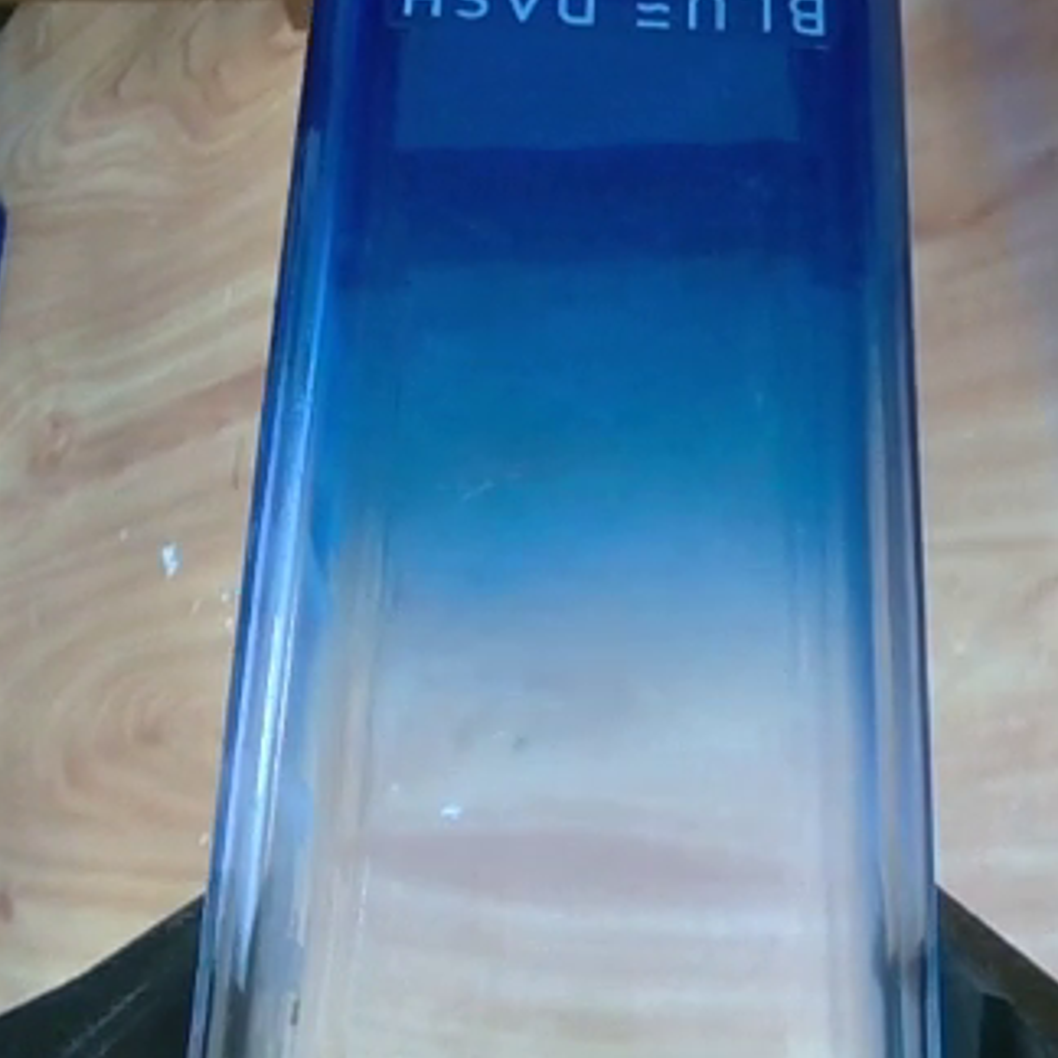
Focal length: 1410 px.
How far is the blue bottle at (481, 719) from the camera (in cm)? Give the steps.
True size ≈ 5.8 cm
Endpoints: (235, 693), (926, 766)
Size in pixels = √((926 − 235)² + (766 − 693)²) = 695 px
Depth = focal length × true size / size in pixels = 1410 × 5.8 / 695 = 11.8 cm
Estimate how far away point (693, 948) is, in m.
0.110
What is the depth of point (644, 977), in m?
0.110
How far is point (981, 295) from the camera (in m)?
0.248
